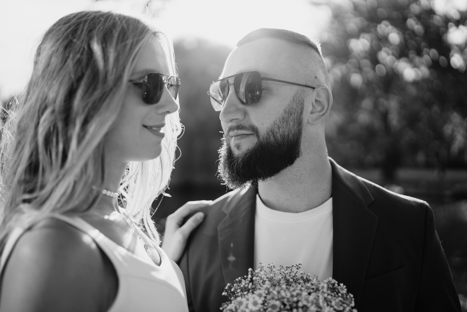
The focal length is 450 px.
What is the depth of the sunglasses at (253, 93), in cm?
73.8
